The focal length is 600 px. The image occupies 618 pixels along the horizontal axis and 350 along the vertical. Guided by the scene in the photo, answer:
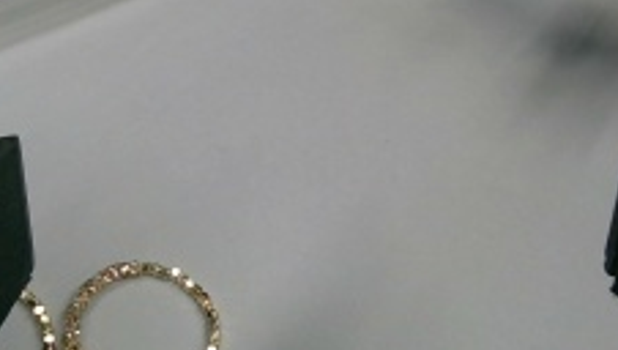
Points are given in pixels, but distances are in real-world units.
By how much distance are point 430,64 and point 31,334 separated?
228 mm

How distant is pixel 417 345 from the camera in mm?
202

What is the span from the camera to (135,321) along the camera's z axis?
0.177 m

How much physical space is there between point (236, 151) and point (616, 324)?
0.156 meters

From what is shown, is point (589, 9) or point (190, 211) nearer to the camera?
point (190, 211)

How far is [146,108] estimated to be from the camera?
0.233 meters

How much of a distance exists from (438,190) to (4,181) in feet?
0.655

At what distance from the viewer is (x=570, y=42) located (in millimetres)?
371

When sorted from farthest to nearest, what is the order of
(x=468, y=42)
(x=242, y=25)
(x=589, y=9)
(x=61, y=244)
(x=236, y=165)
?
(x=589, y=9) > (x=468, y=42) > (x=242, y=25) > (x=236, y=165) > (x=61, y=244)

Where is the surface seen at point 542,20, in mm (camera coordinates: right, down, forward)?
(147, -98, 379)

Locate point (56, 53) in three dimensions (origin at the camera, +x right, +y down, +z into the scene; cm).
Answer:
(-10.6, -5.1, 23.8)

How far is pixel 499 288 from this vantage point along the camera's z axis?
0.746 ft

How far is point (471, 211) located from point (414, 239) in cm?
3.4

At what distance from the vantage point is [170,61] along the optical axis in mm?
255

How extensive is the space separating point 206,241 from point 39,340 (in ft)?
0.196

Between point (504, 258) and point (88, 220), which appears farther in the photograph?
point (504, 258)

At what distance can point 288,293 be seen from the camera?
200 millimetres

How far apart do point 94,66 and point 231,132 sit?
0.064m

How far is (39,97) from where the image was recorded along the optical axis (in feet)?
0.723

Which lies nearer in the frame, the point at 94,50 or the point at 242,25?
the point at 94,50

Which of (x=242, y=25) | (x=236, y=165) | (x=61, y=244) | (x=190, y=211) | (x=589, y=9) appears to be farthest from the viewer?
(x=589, y=9)

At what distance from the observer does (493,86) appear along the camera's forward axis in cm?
31.5

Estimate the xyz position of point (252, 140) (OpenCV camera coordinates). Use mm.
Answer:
(-23, -14, 239)
